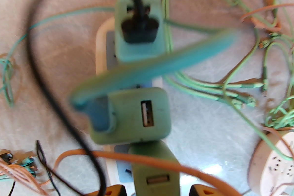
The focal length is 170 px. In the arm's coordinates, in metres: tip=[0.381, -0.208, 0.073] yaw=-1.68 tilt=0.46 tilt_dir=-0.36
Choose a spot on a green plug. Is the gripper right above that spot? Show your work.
Green plug: pixel (155, 172)
Where the gripper would land: (144, 183)
Gap right in the image ≈ 0.005 m
Gap up in the image ≈ 0.013 m
Image right, in the arm's axes = (cos(yaw), sin(yaw)) = (cos(-1.68), sin(-1.68)) = (-0.109, -0.994)
Image up, in the arm's axes = (-sin(yaw), cos(yaw)) = (0.994, -0.109)
Move = gap right × image right + gap up × image up = 0.005 × (-0.109, -0.994) + 0.013 × (0.994, -0.109) = (0.012, -0.006) m
Target = tip + move = (0.381, -0.208) + (0.012, -0.006) = (0.393, -0.214) m
Length of the move = √(0.012² + (-0.006)²) = 0.013 m
Lined up (within 0.02 m)? 0.013 < 0.02, so yes
